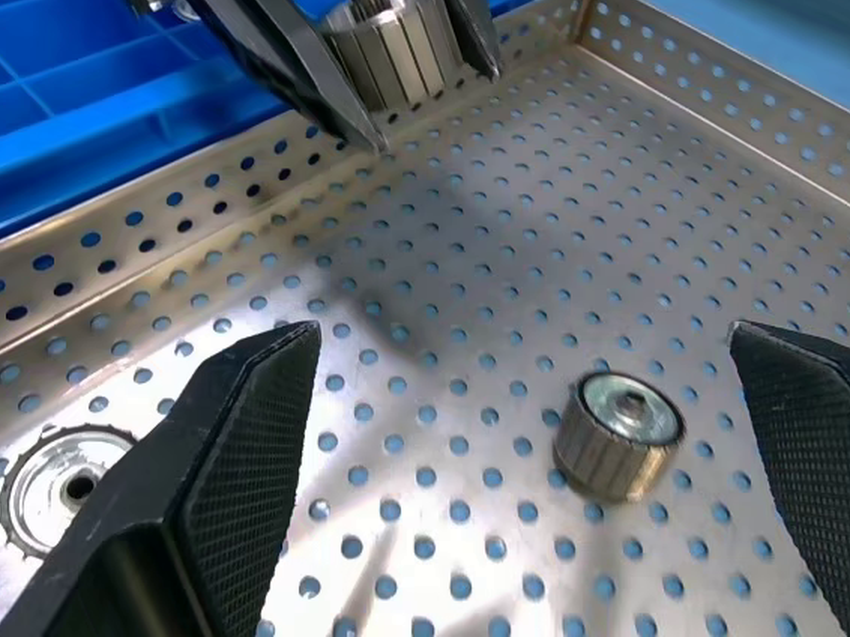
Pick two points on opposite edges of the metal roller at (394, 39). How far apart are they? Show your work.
Real span ≈ 2.9 cm
Edges: (343, 65), (447, 14)
Apparent span = √((447 - 343)² + (65 - 14)²) = 116 px
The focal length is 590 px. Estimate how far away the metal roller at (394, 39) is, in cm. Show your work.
Distance from the camera = focal length · real span / apparent span = 590 · 2.9 / 116 = 14.8 cm
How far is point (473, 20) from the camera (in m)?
0.15
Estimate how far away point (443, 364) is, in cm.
21.5
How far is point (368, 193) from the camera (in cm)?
26.3
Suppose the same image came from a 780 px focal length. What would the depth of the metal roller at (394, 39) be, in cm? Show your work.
Distance from the camera = focal length · real span / apparent span = 780 · 2.9 / 116 = 19.5 cm
